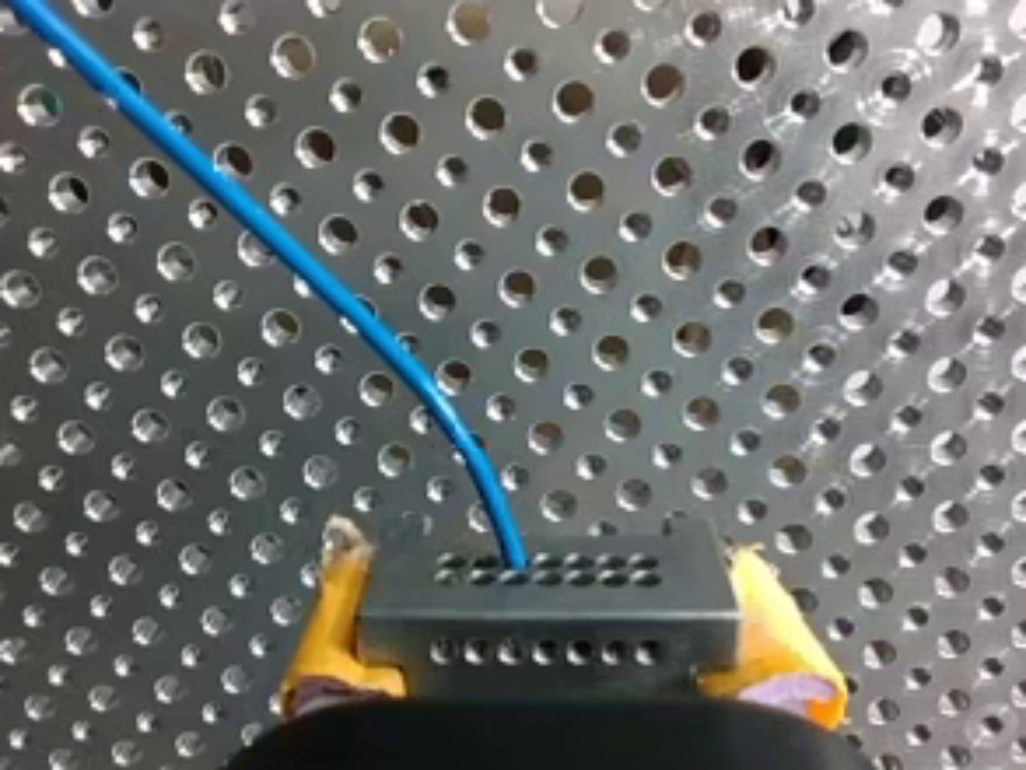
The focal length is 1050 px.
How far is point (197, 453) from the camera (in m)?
0.278
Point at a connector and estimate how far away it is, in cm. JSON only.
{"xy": [548, 582], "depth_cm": 12.6}
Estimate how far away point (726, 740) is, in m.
0.087
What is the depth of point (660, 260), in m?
0.252
